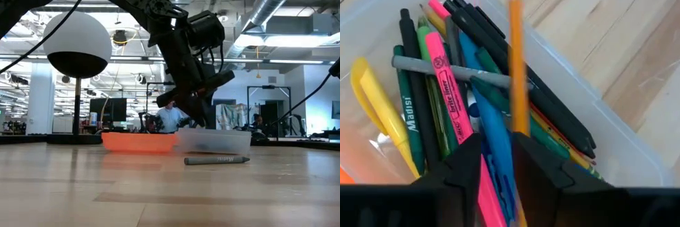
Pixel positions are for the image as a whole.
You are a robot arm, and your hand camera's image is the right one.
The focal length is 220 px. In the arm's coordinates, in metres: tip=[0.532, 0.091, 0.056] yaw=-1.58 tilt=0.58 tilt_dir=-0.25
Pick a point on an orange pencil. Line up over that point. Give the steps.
Orange pencil: pixel (516, 61)
Where the gripper would land: (489, 145)
Error right in the image ≈ 0.014 m
Error up in the image ≈ 0.046 m
Image right, in the arm's axes = (cos(yaw), sin(yaw)) = (cos(-1.58), sin(-1.58)) = (-0.009, -1.000)
Image up, in the arm's axes = (-sin(yaw), cos(yaw)) = (1.000, -0.009)
Move = error right × image right + error up × image up = 0.014 × (-0.009, -1.000) + 0.046 × (1.000, -0.009) = (0.046, -0.014) m
Goal = tip + move = (0.532, 0.091) + (0.046, -0.014) = (0.578, 0.077) m
Length of the move = √(0.046² + (-0.014)²) = 0.048 m
Lined up already (within 0.02 m)? 0.048 ≥ 0.02, so no
